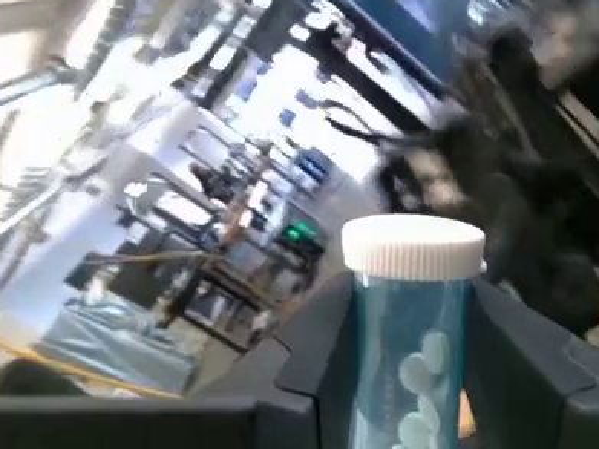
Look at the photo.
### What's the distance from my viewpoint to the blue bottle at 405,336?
about 0.09 m

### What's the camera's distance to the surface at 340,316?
about 0.08 m

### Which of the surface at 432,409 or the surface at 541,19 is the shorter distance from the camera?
the surface at 432,409

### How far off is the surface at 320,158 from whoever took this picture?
about 5.29 m

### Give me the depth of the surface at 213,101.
about 5.14 m

